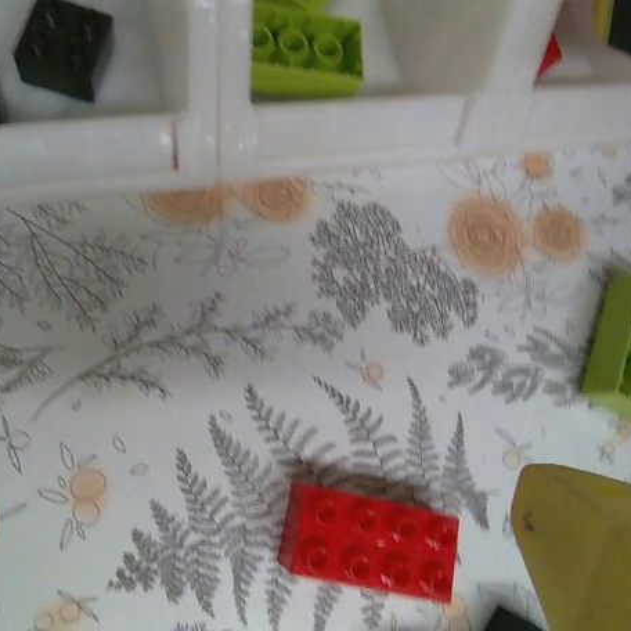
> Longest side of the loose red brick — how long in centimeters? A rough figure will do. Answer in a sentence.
It comes to about 7cm.
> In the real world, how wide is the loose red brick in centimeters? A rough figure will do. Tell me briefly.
roughly 3cm
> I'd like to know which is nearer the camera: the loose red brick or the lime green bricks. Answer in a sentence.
The loose red brick is nearer the lens.
